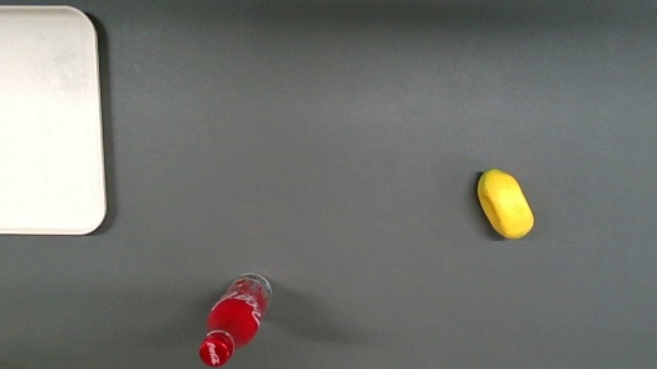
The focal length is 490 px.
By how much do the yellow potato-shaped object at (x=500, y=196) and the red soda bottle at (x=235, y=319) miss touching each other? 26.7 cm
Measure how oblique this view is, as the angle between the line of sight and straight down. 3 deg
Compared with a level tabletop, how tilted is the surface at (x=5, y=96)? 0 deg
